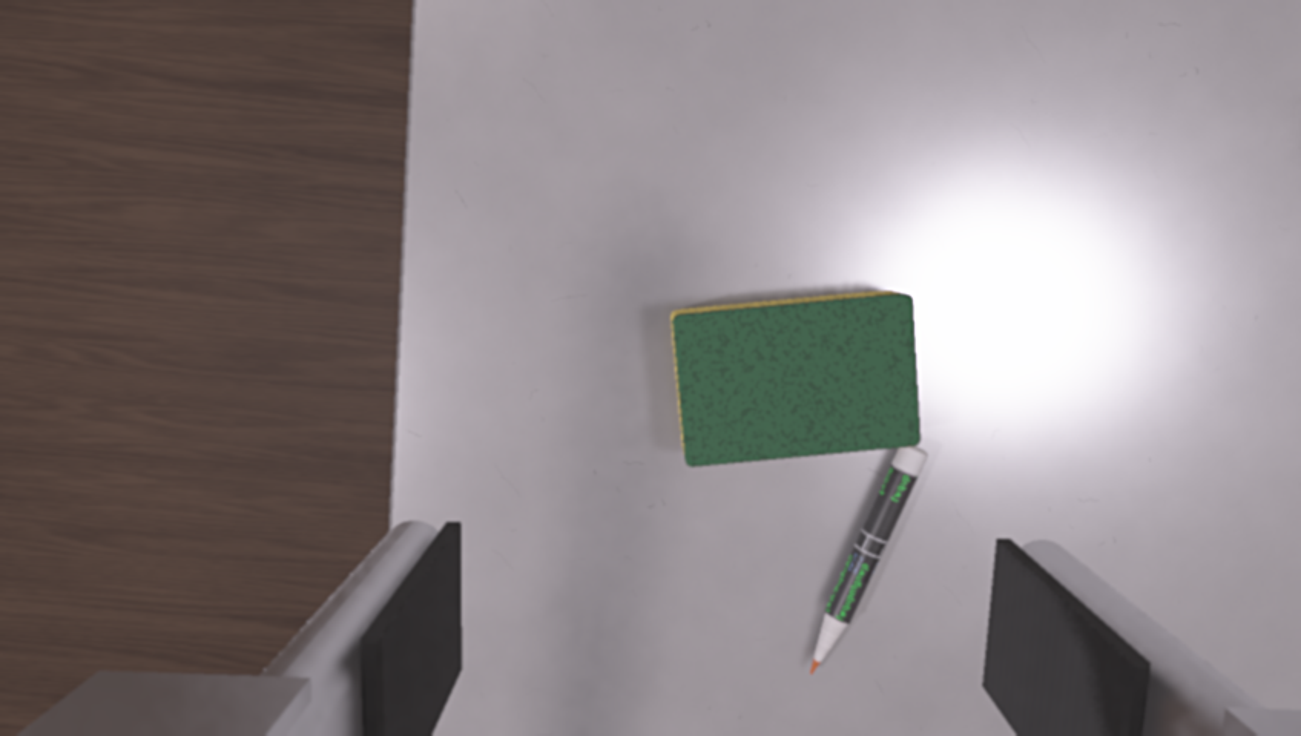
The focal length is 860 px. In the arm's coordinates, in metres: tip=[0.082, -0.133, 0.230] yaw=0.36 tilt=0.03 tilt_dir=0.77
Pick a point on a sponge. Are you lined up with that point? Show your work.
Sponge: pixel (797, 377)
Where the gripper would land: (664, 340)
Gap right in the picture ≈ 0.061 m
Gap up in the picture ≈ -0.012 m
Picture right, in the arm's axes = (cos(yaw), sin(yaw)) = (cos(0.36), sin(0.36)) = (0.936, 0.352)
Picture up, in the arm's axes = (-sin(yaw), cos(yaw)) = (-0.352, 0.936)
Move = gap right * picture right + gap up * picture up = 0.061 * (0.936, 0.352) + (-0.012) * (-0.352, 0.936) = (0.061, 0.010) m
New position = tip + move = (0.082, -0.133) + (0.061, 0.010) = (0.143, -0.123) m
Length of the move = sqrt(0.061^2 + 0.010^2) = 0.062 m
Lined up (within 0.02 m)? 0.062 >= 0.02, so no
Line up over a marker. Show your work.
Marker: pixel (869, 546)
Where the gripper would land: (664, 340)
Gap right in the picture ≈ 0.104 m
Gap up in the picture ≈ -0.098 m
Picture right, in the arm's axes = (cos(yaw), sin(yaw)) = (cos(0.36), sin(0.36)) = (0.936, 0.352)
Picture up, in the arm's axes = (-sin(yaw), cos(yaw)) = (-0.352, 0.936)
Move = gap right * picture right + gap up * picture up = 0.104 * (0.936, 0.352) + (-0.098) * (-0.352, 0.936) = (0.132, -0.055) m
New position = tip + move = (0.082, -0.133) + (0.132, -0.055) = (0.214, -0.188) m
Length of the move = sqrt(0.132^2 + (-0.055)^2) = 0.143 m
Already lined up (within 0.02 m)? 0.143 >= 0.02, so no
